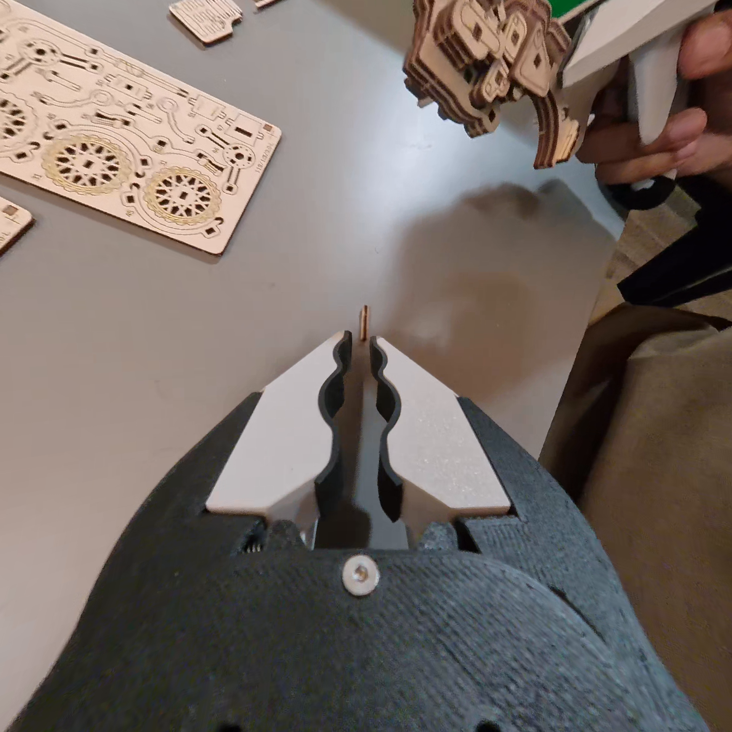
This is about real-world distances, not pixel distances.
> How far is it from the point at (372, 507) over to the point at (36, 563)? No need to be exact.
~13 cm
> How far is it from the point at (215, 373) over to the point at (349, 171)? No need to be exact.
~14 cm
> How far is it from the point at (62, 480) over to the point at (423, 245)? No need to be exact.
~21 cm
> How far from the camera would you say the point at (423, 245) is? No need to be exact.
It's 19 cm away.
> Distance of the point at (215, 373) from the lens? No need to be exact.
Roughly 14 cm from the viewpoint.
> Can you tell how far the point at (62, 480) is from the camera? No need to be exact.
The camera is 12 cm from the point at (62, 480).
